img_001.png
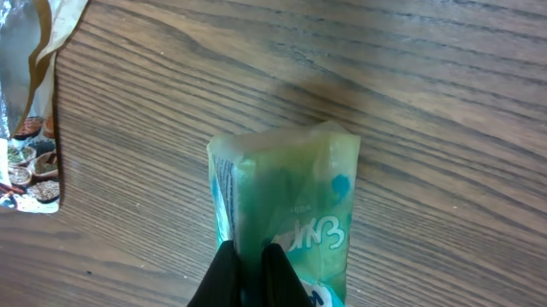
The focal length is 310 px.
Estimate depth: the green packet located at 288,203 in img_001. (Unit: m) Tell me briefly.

Looks like 0.093m.

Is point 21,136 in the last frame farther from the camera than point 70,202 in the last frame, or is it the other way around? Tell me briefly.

Looks like point 70,202 in the last frame.

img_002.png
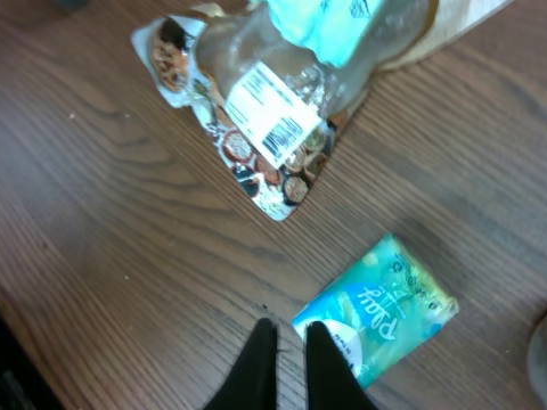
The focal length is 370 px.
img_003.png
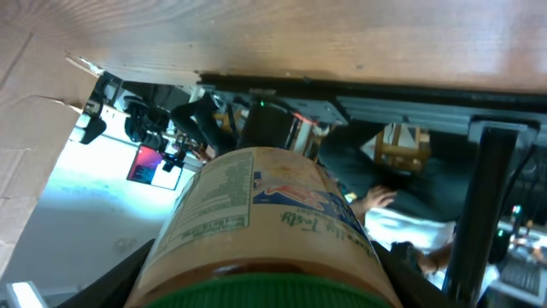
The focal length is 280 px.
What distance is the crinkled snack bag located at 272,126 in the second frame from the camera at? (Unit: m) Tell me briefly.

It's roughly 0.210m from the lens.

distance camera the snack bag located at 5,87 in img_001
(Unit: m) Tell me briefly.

0.149m from the camera.

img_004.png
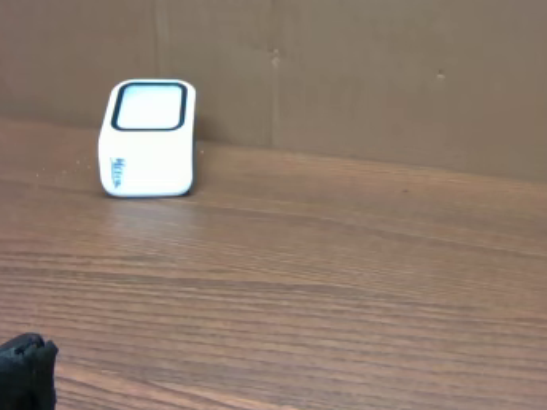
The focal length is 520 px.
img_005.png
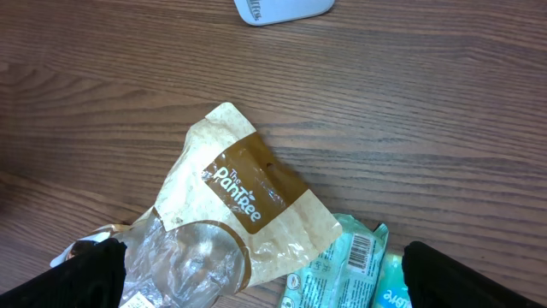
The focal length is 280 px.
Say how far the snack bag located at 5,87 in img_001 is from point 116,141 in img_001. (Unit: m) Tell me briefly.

Straight line: 0.059m.

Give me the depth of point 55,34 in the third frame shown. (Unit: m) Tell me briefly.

I'd say 0.548m.

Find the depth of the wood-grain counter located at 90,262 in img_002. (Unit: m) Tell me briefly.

Close to 0.302m.

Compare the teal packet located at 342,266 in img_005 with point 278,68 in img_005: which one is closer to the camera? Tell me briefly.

Pretty sure it's the teal packet located at 342,266 in img_005.

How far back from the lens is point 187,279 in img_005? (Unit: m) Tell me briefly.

Roughly 0.225m.

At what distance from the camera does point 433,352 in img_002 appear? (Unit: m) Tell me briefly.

Around 0.195m.

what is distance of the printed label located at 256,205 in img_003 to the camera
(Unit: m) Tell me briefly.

About 0.071m from the camera.

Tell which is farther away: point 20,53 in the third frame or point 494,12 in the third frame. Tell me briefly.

Point 20,53 in the third frame is more distant.

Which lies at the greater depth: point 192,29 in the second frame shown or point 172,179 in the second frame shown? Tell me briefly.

I'd go with point 172,179 in the second frame shown.

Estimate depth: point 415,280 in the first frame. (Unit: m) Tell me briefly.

About 0.173m.

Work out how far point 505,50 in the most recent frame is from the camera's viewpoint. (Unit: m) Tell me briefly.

0.234m.

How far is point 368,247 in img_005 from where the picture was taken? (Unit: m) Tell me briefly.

About 0.220m.

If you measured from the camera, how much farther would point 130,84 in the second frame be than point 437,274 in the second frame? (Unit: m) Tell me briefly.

About 0.105m further away.

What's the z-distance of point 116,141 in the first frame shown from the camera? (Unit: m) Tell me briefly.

Maybe 0.182m.

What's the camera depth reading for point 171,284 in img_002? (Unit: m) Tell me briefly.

Approximately 0.268m.

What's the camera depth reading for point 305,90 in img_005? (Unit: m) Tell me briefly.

Its depth is about 0.261m.

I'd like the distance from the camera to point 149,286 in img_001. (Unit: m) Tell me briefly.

About 0.223m from the camera.

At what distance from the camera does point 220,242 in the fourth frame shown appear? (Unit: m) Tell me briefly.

0.469m, roughly.

